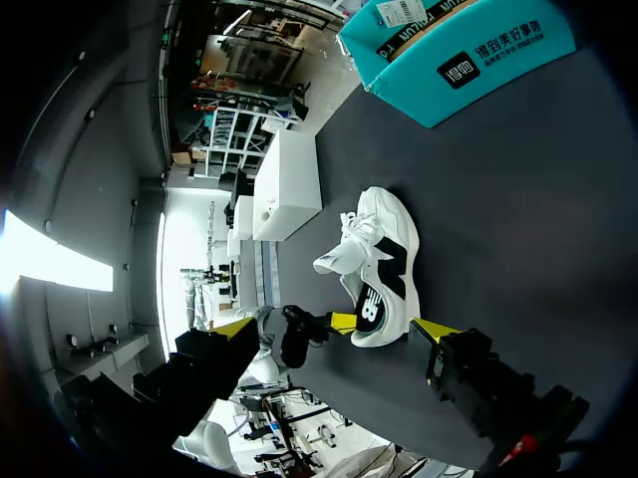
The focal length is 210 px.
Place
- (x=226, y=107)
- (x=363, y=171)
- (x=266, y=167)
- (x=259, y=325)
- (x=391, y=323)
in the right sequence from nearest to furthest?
(x=391, y=323) < (x=259, y=325) < (x=363, y=171) < (x=266, y=167) < (x=226, y=107)

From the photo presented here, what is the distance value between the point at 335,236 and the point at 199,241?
15.178ft

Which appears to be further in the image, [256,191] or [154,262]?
[154,262]

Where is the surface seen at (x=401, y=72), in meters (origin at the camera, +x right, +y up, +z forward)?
(0.089, 0.229, 0.196)

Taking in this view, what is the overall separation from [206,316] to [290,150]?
2.449 metres

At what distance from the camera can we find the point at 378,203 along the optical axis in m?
0.357

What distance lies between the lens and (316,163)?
67.1 cm

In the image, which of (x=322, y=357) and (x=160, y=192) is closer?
(x=322, y=357)

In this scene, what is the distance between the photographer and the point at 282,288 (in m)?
0.946

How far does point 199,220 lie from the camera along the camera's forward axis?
13.543 ft

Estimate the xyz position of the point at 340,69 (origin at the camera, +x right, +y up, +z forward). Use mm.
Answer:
(84, 2313, 2030)

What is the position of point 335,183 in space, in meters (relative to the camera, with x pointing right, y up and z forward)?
(0.004, 0.176, 0.581)

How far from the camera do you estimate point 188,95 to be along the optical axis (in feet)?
6.565

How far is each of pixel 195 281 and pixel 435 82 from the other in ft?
6.192

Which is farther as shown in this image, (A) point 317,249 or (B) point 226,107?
(B) point 226,107

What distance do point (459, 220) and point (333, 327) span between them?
26.1cm

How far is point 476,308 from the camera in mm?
249

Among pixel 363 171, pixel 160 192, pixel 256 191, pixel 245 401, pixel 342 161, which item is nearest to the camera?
pixel 363 171

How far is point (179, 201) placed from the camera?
12.973ft

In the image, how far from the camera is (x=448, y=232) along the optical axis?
29.9 cm

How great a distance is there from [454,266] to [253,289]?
5.163ft

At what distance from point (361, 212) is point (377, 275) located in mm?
130

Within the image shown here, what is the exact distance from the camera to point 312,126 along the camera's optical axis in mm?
2584
